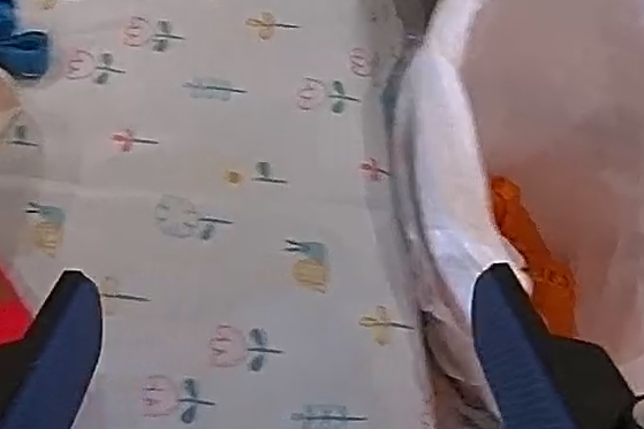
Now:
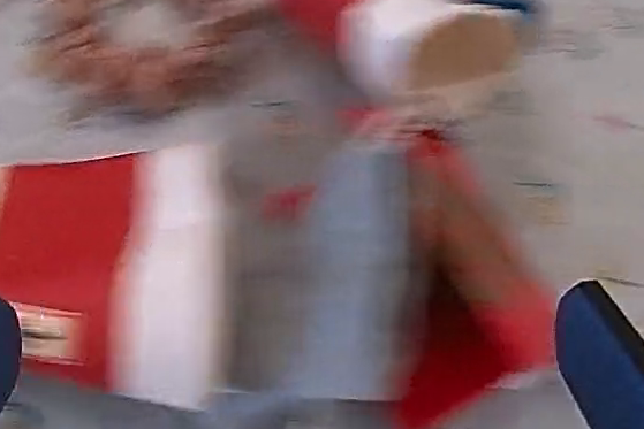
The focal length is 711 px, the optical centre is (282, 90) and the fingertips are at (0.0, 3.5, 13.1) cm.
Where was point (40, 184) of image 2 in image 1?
out of view
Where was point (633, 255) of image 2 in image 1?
[130, 270]
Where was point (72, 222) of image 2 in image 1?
out of view
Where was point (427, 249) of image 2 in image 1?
out of view
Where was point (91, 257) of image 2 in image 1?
out of view
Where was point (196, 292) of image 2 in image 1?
out of view
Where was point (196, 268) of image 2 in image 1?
out of view
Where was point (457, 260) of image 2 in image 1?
out of view
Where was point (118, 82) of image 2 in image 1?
out of view
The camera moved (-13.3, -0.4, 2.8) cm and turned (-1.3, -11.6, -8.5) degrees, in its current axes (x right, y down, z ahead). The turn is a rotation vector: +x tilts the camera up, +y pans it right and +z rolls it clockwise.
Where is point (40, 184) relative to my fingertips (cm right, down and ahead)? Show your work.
In image 1: out of view, so can't triangulate
Estimated depth: about 20.2 cm
Right of the camera: about -7.2 cm
Down from the camera: about 2.8 cm
From the fingertips = (right, down, depth) - fingertips = (-7.2, 2.8, 20.2) - (0.0, 3.5, 13.1) = (-7.2, -0.7, 7.1) cm
Between the fingers? no
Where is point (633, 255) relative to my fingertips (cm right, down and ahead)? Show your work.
In image 1: (130, 270)
Lens distortion: too large to triangulate
Estimated depth: about 22.3 cm
Right of the camera: about 12.3 cm
Down from the camera: about 5.8 cm
From the fingertips = (right, down, depth) - fingertips = (12.3, 5.8, 22.3) - (0.0, 3.5, 13.1) = (12.3, 2.3, 9.2) cm
Between the fingers? no
